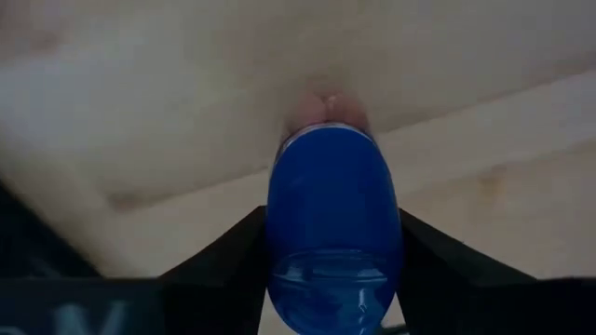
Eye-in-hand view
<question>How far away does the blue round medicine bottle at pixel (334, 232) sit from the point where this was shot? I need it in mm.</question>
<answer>76</answer>
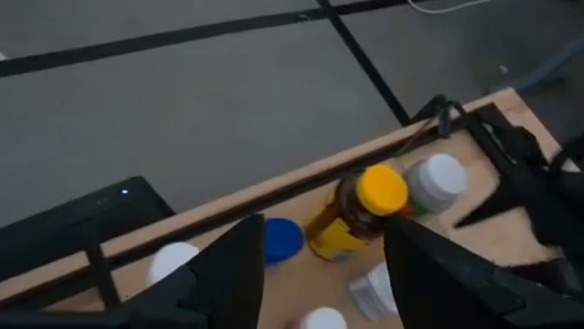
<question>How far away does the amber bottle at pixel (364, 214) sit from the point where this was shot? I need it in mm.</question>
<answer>387</answer>
